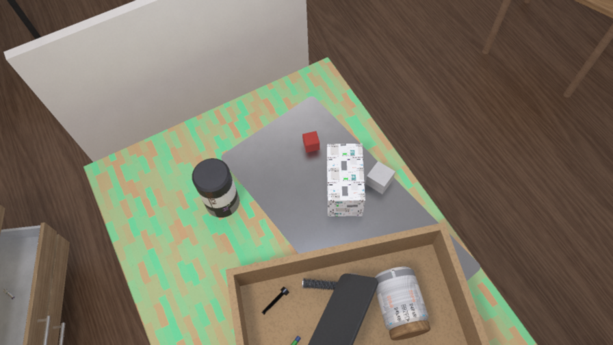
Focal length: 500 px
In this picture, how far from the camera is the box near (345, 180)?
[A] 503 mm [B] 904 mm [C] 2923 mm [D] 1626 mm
B
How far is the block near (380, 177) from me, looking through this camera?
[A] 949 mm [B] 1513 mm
A
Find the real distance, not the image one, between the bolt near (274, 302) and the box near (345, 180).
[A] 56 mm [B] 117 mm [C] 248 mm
C
